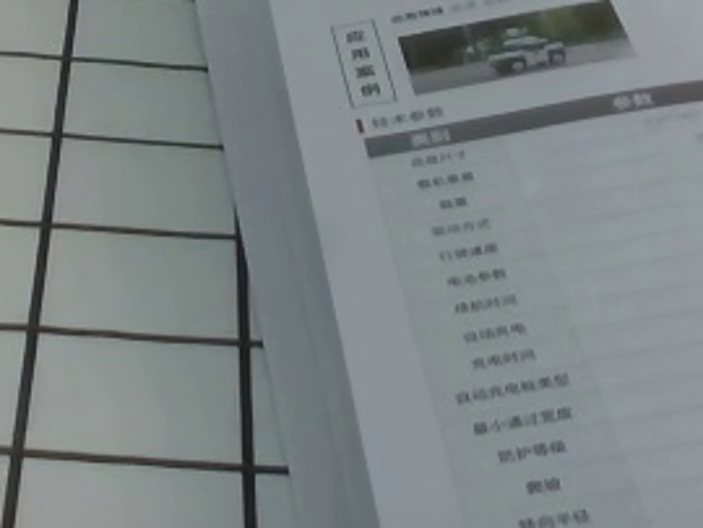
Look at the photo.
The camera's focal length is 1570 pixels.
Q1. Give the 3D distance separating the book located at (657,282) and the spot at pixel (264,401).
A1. ~83 mm

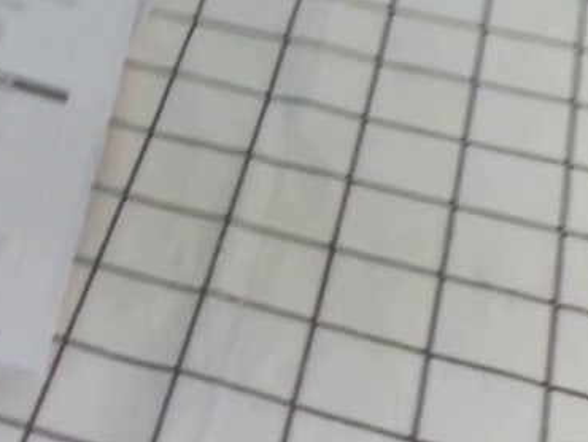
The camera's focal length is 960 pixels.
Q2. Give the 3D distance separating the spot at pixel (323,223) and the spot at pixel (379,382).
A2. ~81 mm

